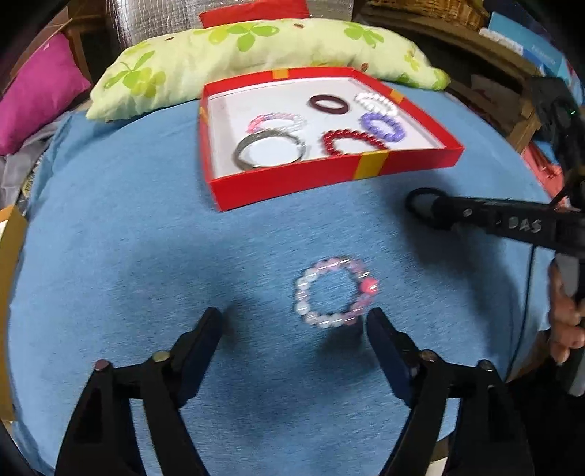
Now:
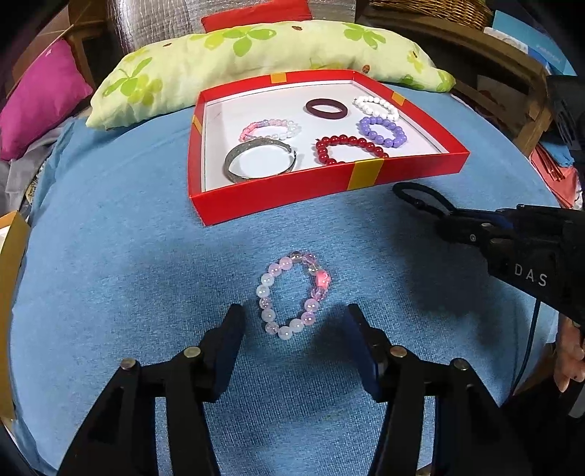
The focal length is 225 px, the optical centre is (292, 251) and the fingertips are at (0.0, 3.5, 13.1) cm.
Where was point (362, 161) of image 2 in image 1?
[367, 153]
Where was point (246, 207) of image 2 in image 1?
[260, 193]
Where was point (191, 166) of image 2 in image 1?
[203, 154]
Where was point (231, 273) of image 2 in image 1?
[249, 255]
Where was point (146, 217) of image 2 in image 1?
[156, 204]
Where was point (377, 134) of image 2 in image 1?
[378, 129]
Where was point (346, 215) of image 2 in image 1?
[354, 202]
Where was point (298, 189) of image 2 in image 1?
[309, 177]
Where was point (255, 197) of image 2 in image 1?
[269, 184]
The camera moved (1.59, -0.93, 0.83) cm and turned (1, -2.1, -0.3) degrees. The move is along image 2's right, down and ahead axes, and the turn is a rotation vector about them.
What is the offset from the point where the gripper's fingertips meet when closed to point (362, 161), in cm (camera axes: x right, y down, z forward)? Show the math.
Same point in image 1: (367, 153)
Lens distortion: too large to triangulate
Depth ≈ 14.4 cm
Right of the camera ≈ 4.9 cm
Down from the camera ≈ -6.4 cm
Offset = (right, down, depth) - fingertips = (4.9, -6.4, 14.4) - (0.0, 3.5, 13.1) = (4.9, -9.9, 1.3) cm
Between the fingers? no
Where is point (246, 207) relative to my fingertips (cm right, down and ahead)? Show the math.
Same point in image 1: (260, 193)
Lens distortion: small
Without the rotation = (260, 193) rotated by (-1, 2.1, 0.3) degrees = (269, 197)
Disparity in x = 269 - 246 = 23 px
Pixels from centre = 269 - 292 = -23 px
Depth = (focal length × move right - pixels from centre × move ahead) / disparity = (225 × 1.59 - (-23) × 0.83) / 23 = (357.75 - (-19.09)) / 23 = 376.84 / 23 = 16.4 cm
Right of the camera ≈ -3.5 cm
Down from the camera ≈ -3.3 cm
Offset = (right, down, depth) - fingertips = (-3.5, -3.3, 16.4) - (0.0, 3.5, 13.1) = (-3.5, -6.8, 3.3) cm
Between the fingers? no
